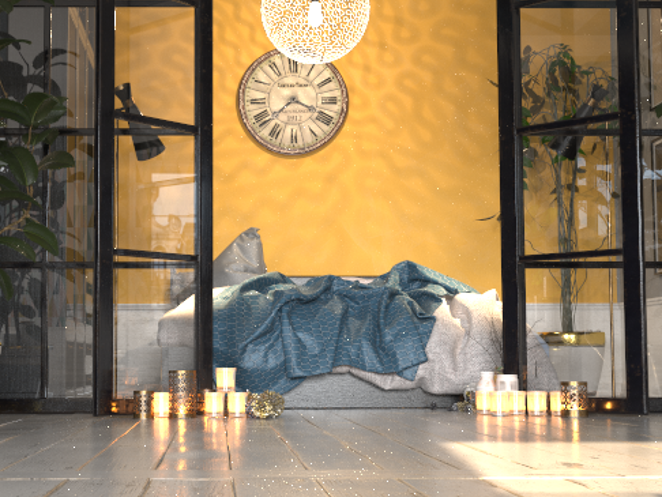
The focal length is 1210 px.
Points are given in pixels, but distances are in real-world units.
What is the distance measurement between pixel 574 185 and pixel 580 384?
847mm

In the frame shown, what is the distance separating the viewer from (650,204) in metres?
5.37

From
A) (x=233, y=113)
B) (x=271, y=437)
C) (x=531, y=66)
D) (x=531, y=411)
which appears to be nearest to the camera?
(x=271, y=437)

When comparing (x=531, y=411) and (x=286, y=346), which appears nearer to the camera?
(x=531, y=411)

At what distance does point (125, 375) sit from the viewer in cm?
474

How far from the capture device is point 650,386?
5.30m

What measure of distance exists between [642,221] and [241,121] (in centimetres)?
360

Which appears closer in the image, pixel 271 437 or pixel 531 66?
pixel 271 437

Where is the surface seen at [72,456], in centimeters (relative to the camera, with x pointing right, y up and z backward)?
(-61, -49, -281)

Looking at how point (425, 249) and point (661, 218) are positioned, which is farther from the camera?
point (425, 249)

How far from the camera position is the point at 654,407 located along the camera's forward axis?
5277 millimetres

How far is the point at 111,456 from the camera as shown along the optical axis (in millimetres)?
2794

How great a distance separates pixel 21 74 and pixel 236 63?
292 cm

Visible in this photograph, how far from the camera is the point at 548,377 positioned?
5.12 metres

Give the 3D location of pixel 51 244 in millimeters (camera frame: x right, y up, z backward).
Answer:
(-1086, 16, -4608)

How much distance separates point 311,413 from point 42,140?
5.36 ft

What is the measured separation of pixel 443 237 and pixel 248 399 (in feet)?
11.1

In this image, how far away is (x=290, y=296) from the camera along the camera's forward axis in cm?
560

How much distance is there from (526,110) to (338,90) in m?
2.83

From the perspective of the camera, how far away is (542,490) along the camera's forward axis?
211 centimetres

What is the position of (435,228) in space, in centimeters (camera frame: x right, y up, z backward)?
(68, 13, -798)

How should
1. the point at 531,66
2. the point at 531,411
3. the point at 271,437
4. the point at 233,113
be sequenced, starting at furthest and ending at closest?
the point at 233,113 → the point at 531,66 → the point at 531,411 → the point at 271,437

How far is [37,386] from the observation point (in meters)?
5.04
